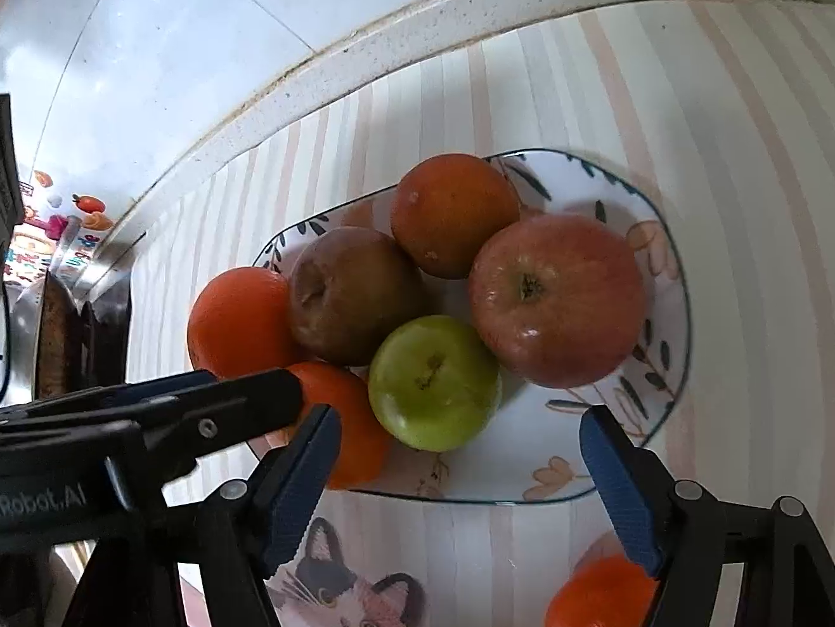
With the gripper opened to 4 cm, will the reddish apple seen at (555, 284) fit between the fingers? no
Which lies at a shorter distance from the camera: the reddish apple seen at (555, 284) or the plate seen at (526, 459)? the reddish apple
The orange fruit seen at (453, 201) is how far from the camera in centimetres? 14.3 cm
